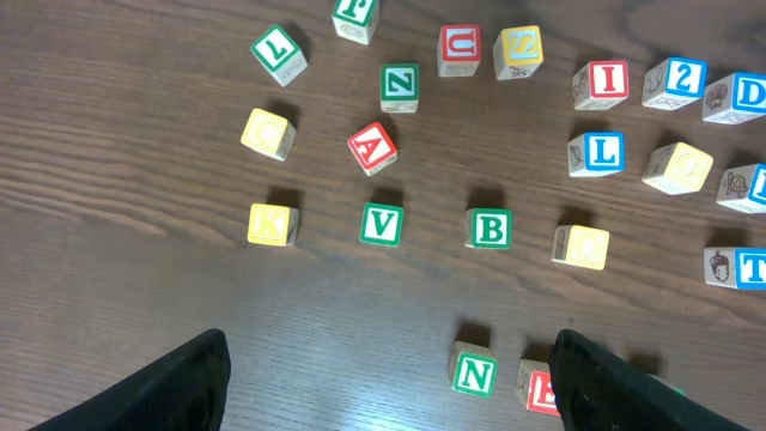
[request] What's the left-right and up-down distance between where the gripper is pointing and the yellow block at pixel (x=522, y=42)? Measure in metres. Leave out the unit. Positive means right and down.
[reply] (0.107, -0.061)
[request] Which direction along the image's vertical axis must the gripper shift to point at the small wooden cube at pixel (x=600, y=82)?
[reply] up
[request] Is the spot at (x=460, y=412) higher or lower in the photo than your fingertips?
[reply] Lower.
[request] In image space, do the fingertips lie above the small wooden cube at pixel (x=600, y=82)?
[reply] No.
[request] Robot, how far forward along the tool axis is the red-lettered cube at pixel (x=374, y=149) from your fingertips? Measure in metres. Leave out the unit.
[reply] 0.221
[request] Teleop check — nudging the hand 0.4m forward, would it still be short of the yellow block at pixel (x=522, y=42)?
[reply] No.
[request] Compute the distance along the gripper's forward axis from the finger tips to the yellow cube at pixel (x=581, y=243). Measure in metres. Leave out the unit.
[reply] 0.184
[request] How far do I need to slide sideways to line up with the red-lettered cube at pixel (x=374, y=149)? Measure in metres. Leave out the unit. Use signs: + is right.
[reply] -0.009
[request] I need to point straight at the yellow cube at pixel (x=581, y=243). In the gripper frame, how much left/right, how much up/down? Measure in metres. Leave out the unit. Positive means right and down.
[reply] (0.148, 0.076)
